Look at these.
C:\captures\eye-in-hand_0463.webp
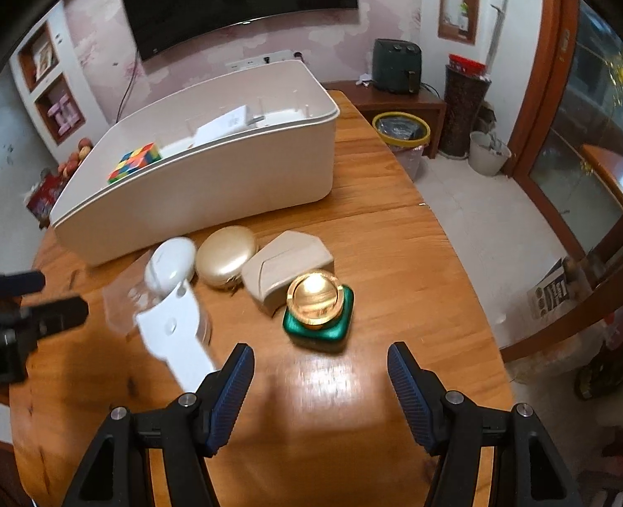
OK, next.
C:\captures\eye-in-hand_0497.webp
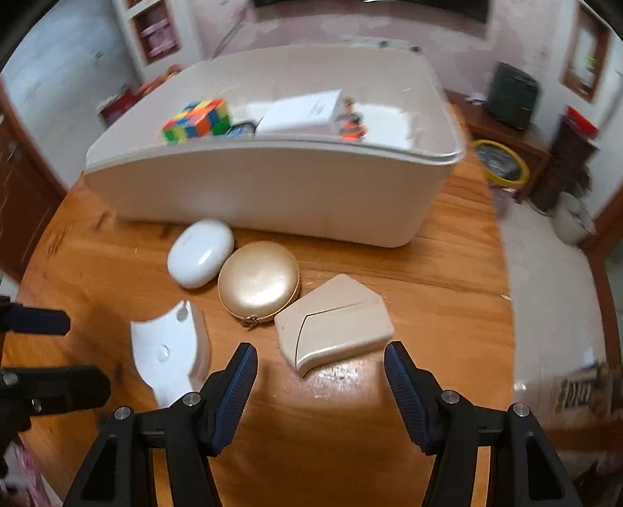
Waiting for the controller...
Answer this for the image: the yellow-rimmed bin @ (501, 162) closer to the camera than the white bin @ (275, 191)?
no
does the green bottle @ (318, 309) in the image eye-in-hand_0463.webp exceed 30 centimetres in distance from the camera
no
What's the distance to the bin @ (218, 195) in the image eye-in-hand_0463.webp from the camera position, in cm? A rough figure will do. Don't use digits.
nineteen centimetres
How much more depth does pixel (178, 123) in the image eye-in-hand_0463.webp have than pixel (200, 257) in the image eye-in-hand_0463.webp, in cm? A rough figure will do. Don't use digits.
fourteen centimetres
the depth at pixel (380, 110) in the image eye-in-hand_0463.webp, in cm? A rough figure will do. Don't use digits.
one hundred three centimetres
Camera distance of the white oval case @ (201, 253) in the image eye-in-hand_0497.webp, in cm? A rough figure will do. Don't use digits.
sixteen centimetres
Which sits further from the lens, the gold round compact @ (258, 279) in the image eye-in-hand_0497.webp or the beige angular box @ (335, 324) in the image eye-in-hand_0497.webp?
the gold round compact
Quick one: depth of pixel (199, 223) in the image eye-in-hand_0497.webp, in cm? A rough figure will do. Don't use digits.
eighteen centimetres
